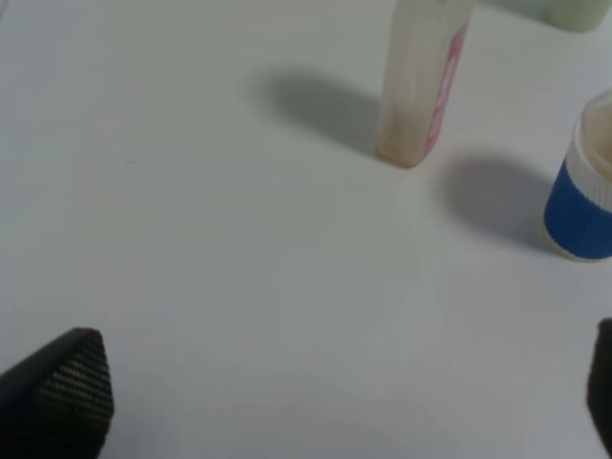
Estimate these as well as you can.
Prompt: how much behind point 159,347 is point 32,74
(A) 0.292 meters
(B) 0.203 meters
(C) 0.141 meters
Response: C

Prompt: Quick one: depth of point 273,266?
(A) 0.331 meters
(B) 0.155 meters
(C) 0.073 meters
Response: A

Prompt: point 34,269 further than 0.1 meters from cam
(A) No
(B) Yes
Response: B

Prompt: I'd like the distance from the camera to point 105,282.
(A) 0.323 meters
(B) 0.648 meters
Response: A

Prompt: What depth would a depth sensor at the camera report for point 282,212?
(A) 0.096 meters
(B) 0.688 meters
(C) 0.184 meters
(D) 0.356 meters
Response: D

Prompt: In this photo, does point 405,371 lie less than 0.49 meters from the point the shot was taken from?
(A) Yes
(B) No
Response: A

